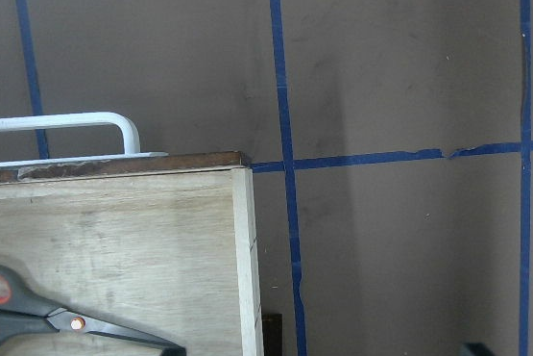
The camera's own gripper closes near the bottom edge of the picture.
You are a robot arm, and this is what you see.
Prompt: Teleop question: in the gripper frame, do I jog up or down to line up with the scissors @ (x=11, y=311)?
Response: down

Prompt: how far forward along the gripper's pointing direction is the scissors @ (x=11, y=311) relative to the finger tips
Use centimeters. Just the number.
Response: 18.1

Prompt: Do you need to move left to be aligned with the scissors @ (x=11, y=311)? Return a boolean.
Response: True

